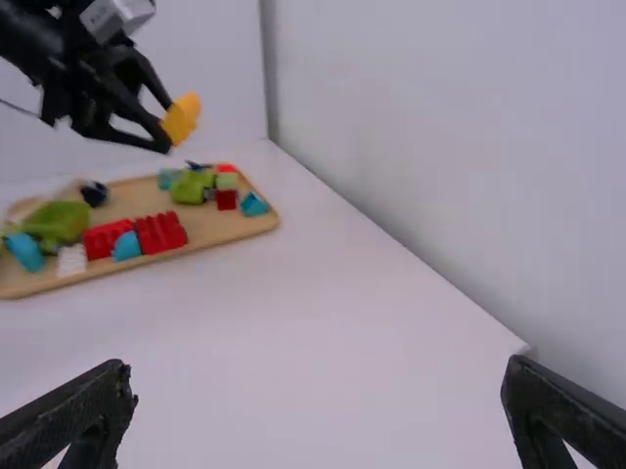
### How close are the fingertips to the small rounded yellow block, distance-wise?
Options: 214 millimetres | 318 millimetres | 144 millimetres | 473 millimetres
318 millimetres

